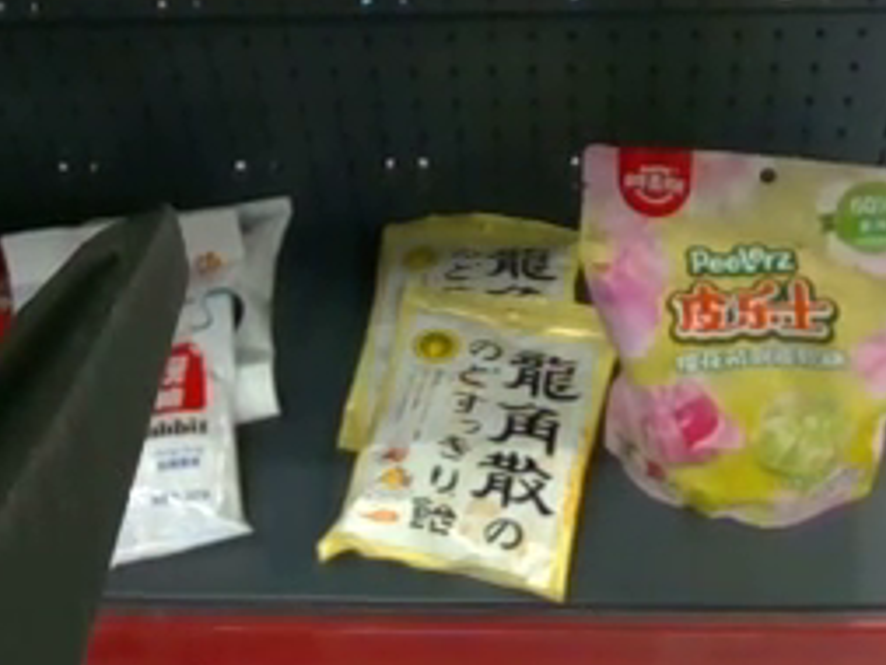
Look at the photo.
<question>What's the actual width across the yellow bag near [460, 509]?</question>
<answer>11.8 cm</answer>
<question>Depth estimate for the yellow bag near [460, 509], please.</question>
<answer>60.2 cm</answer>
